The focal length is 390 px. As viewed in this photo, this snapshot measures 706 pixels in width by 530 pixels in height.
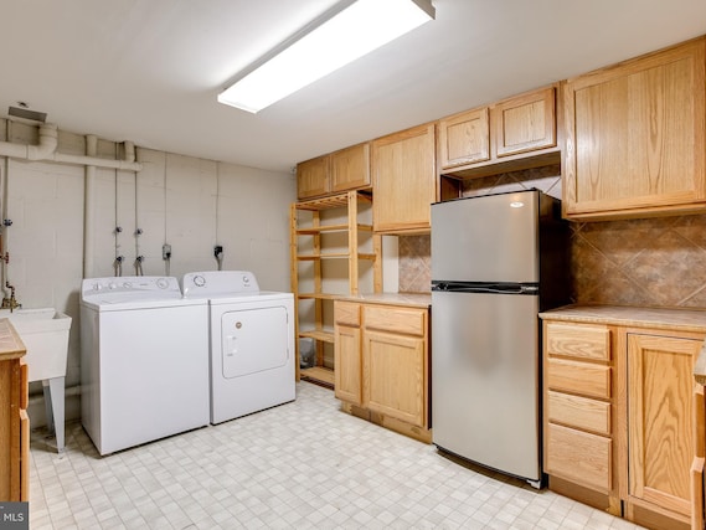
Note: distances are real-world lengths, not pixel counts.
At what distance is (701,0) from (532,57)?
0.60 metres

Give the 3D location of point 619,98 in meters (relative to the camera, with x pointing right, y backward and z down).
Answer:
(1.33, -1.98, -0.83)

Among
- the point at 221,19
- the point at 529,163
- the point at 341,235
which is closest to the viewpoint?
the point at 221,19

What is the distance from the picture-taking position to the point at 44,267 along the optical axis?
2.75 metres

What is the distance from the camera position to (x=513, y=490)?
202 centimetres

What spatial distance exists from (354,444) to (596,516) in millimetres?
1309

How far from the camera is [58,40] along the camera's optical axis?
169 cm

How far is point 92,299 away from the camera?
2.64m

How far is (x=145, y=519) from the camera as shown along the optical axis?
1752mm

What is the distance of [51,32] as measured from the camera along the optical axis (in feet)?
5.36

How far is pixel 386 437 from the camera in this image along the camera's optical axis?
8.64 ft

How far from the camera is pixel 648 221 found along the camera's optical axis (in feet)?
7.19

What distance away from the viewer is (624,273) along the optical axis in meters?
2.25

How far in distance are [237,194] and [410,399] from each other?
256cm

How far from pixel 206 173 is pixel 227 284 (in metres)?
1.11

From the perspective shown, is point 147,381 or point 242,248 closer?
point 147,381

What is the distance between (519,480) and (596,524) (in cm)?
40

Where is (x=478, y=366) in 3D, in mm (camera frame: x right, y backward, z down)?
(692, -2172, 564)

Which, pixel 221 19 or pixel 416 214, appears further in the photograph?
pixel 416 214

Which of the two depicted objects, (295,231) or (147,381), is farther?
(295,231)

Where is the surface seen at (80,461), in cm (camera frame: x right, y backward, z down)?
(-163, -226, 117)

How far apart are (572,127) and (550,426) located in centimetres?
157

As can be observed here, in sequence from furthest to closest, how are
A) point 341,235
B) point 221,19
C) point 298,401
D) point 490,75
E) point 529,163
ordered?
point 341,235 → point 298,401 → point 529,163 → point 490,75 → point 221,19
